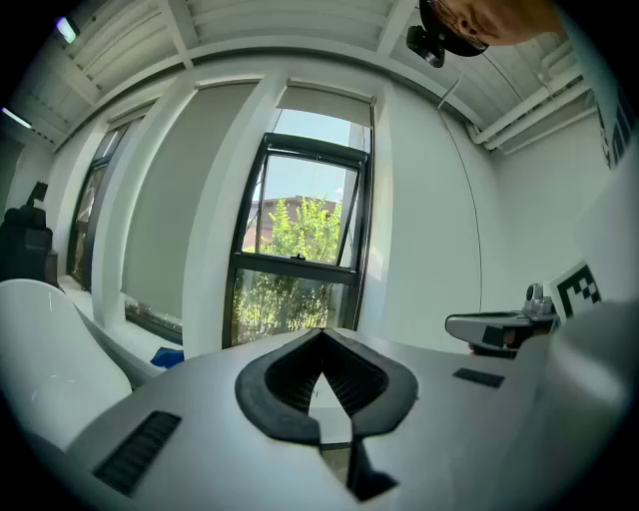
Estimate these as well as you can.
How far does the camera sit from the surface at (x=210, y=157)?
537mm

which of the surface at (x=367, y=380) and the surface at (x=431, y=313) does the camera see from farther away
The surface at (x=431, y=313)

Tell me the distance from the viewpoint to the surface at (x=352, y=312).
844mm

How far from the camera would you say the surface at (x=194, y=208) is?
523mm

